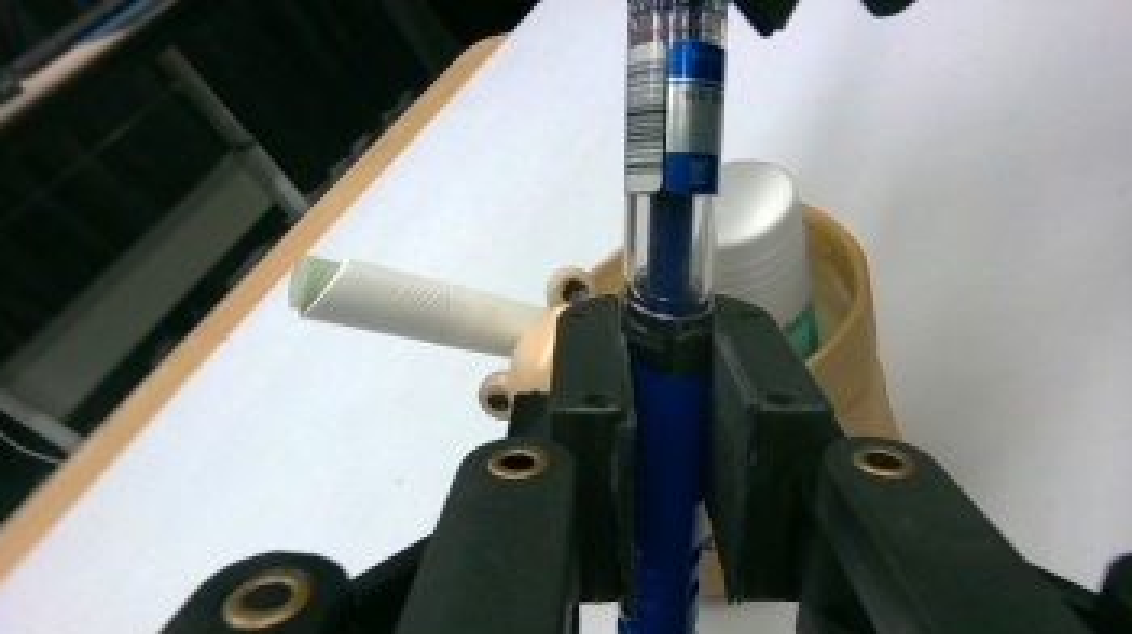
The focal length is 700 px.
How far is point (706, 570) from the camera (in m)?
0.180
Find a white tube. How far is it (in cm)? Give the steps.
Location: (357, 295)
Edge pixels: (408, 338), (420, 277)
Apparent size = √((420 - 408)² + (338 - 277)²) = 62 px
True size ≈ 1.2 cm
Depth = focal length × true size / apparent size = 700 × 1.2 / 62 = 13.5 cm
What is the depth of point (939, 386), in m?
0.212
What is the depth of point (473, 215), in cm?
40.5
